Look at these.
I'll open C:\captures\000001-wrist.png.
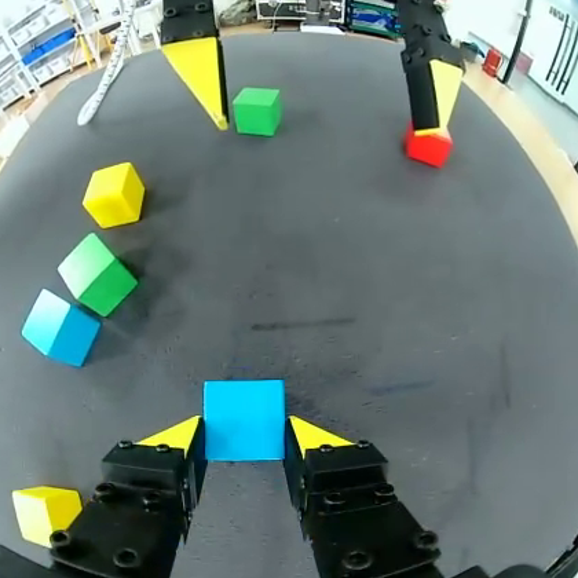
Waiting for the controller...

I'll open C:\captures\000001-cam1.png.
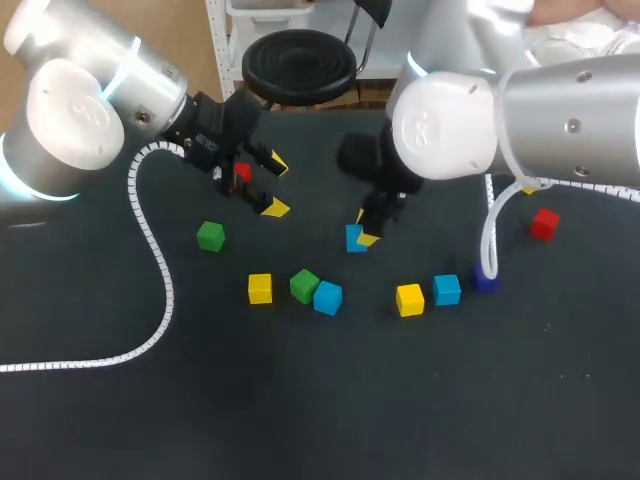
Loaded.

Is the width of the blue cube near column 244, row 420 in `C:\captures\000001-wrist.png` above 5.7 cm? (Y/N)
N
